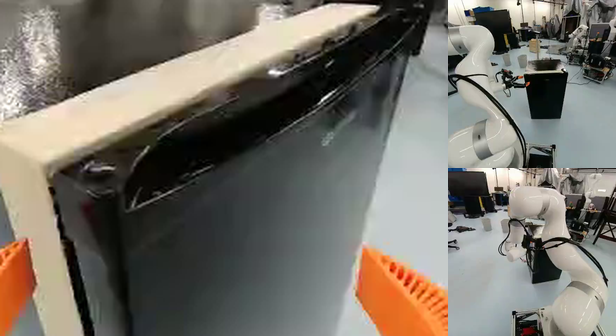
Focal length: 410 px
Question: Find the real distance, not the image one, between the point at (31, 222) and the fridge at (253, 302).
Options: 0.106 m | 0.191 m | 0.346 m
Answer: 0.191 m

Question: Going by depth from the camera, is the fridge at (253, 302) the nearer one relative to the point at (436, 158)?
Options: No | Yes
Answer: Yes

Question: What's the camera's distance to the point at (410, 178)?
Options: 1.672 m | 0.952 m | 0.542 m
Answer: 1.672 m

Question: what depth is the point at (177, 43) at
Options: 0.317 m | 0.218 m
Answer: 0.317 m

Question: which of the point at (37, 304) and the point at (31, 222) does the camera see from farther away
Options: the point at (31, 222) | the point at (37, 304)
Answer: the point at (37, 304)

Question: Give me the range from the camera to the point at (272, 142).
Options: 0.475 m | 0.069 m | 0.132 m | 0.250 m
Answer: 0.250 m

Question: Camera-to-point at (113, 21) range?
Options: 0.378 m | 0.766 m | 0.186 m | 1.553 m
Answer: 0.378 m

